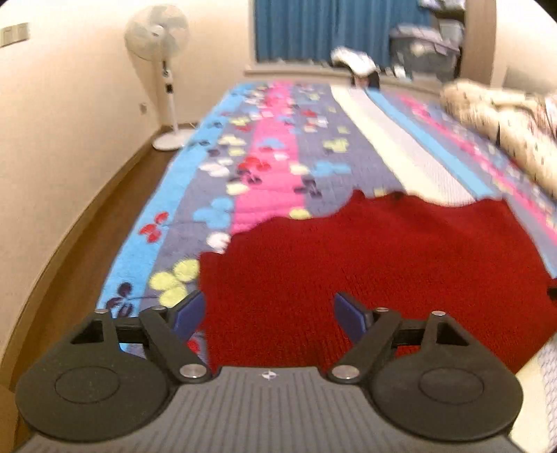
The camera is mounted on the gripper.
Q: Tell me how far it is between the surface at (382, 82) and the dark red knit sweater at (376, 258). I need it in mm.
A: 2077 millimeters
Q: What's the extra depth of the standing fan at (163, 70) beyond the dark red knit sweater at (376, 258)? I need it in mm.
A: 1202 millimeters
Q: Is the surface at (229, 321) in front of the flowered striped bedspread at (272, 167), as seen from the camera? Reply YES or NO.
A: YES
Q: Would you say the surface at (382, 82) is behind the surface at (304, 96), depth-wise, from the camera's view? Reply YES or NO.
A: YES
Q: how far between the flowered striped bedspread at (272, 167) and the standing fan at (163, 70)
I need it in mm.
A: 1602 millimeters
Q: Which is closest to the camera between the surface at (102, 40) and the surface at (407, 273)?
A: The surface at (407, 273)
